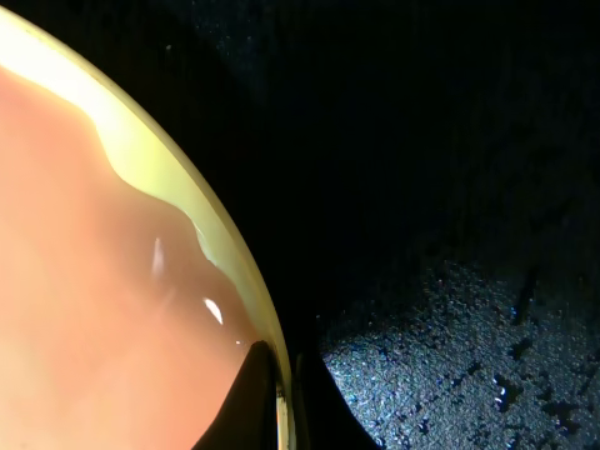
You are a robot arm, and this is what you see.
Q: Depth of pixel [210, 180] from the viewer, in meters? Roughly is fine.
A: ~0.09 meters.
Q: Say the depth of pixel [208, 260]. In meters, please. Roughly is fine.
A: ~0.09 meters.
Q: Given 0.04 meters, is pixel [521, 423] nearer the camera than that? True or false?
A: False.
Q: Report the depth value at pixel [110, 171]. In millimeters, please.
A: ~92 millimeters.
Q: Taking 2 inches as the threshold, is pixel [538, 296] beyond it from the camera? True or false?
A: True.
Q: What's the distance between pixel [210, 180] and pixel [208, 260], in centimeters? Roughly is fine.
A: ~2 centimeters.
